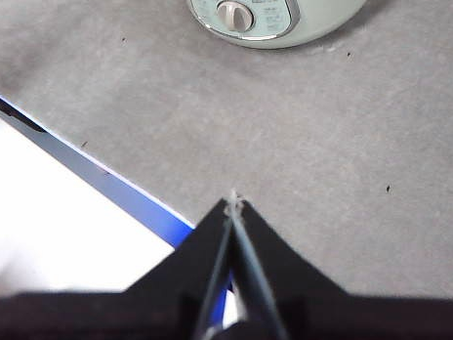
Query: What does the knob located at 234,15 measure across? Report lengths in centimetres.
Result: 3.8
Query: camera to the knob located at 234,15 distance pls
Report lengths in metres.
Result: 0.441
